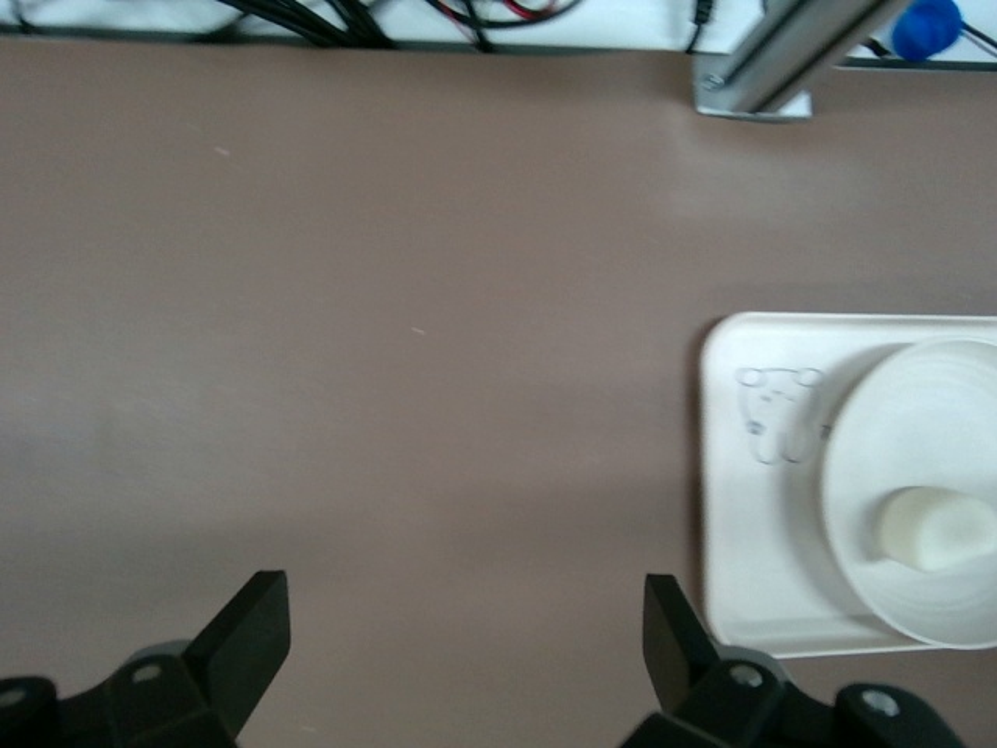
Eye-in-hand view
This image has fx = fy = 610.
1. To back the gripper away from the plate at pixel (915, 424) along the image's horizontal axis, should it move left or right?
Left.
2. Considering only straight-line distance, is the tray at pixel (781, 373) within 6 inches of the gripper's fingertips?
Nope.
